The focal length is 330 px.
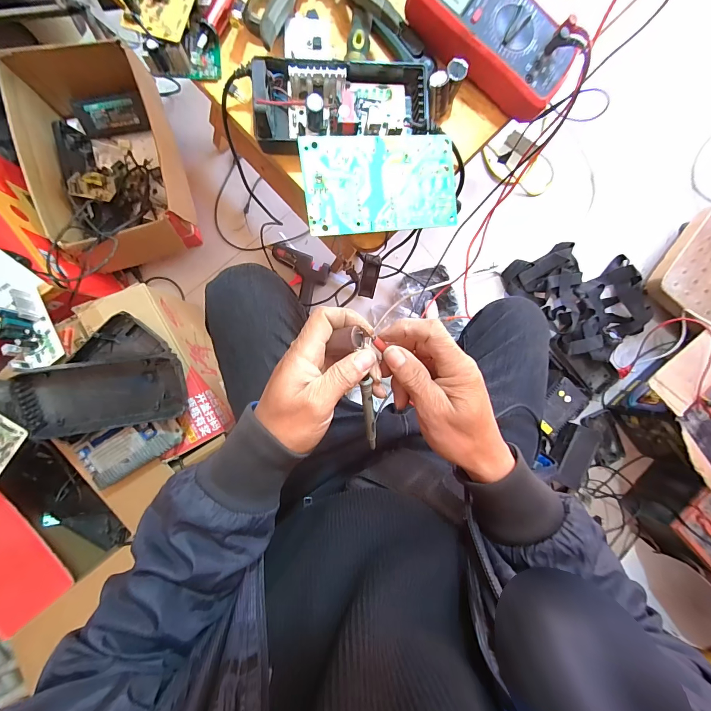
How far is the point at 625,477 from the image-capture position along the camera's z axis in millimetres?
985

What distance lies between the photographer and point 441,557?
29.2cm

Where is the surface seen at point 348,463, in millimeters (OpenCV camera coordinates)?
(-11, 153, 474)

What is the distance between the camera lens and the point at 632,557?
100.3cm

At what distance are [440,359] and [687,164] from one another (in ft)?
4.29

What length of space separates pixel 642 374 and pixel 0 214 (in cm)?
157.5

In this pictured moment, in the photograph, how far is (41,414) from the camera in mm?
507

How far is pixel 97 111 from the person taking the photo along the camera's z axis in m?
0.78

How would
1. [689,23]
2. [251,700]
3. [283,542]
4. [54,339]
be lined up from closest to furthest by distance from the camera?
1. [251,700]
2. [283,542]
3. [54,339]
4. [689,23]

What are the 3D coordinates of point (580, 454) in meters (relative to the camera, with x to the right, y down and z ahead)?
(0.611, 0.269, 0.905)

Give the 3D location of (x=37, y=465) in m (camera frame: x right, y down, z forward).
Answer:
(-0.684, 0.237, 0.716)

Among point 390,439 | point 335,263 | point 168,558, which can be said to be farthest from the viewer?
point 335,263

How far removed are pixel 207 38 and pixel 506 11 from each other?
309 millimetres

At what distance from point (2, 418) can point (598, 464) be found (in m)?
1.36

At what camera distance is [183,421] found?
59.5cm

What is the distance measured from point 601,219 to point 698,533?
867 millimetres

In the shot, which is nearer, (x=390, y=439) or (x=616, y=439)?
(x=390, y=439)

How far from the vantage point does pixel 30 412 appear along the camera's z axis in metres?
0.49

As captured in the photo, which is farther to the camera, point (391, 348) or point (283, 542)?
point (283, 542)

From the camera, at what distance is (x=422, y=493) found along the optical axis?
1.281 feet

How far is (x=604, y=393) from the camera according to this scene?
0.97 meters

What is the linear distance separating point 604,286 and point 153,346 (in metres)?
1.15
